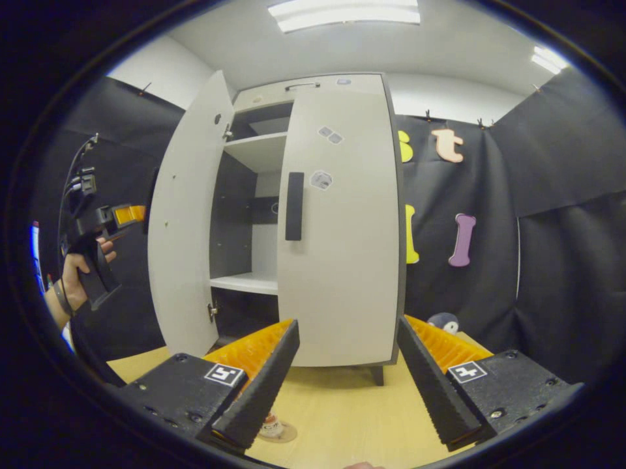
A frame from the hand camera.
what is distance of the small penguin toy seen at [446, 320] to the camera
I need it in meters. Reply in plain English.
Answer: In camera coordinates, the small penguin toy seen at [446, 320] has a depth of 0.439 m.
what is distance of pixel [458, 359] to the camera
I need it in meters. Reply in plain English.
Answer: In camera coordinates, pixel [458, 359] has a depth of 0.068 m.
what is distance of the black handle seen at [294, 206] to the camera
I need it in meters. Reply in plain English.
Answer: In camera coordinates, the black handle seen at [294, 206] has a depth of 0.418 m.
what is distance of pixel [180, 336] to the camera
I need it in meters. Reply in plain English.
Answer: In camera coordinates, pixel [180, 336] has a depth of 0.377 m.
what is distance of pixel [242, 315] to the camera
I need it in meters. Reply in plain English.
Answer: In camera coordinates, pixel [242, 315] has a depth of 0.705 m.
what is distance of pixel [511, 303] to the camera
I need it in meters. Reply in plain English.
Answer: In camera coordinates, pixel [511, 303] has a depth of 0.682 m.
